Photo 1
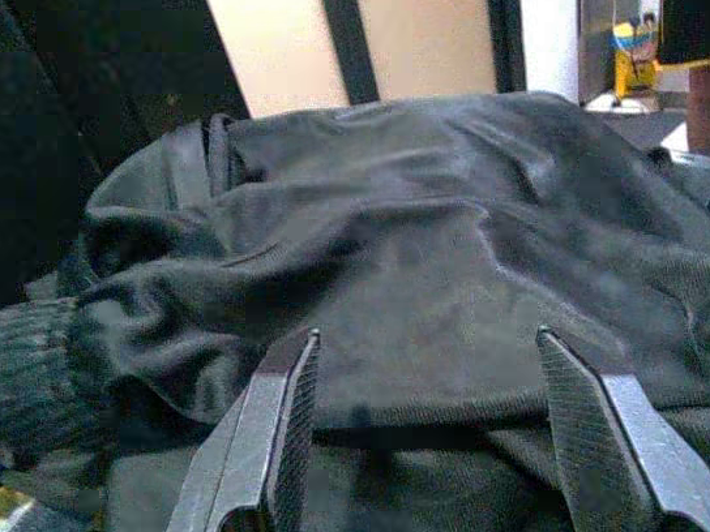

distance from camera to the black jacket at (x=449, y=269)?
roughly 0.157 m
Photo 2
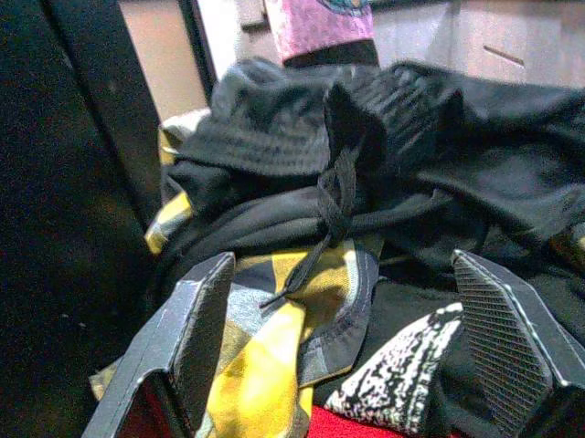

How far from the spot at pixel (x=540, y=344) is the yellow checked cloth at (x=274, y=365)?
roughly 0.093 m
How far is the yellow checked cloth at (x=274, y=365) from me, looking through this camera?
roughly 0.140 m
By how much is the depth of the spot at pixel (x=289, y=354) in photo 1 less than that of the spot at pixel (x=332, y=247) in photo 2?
0.073 m
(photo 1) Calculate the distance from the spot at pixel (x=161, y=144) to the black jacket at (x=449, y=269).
roughly 0.153 m
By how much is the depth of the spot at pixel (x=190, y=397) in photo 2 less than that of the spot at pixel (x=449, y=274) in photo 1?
0.081 m
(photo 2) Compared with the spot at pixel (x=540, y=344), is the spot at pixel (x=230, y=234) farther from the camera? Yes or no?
yes
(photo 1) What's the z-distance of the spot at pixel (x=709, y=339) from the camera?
roughly 0.136 m
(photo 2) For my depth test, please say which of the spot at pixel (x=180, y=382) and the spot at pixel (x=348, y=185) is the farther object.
the spot at pixel (x=348, y=185)
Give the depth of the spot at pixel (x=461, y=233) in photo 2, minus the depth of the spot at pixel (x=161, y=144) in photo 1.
-0.063 m
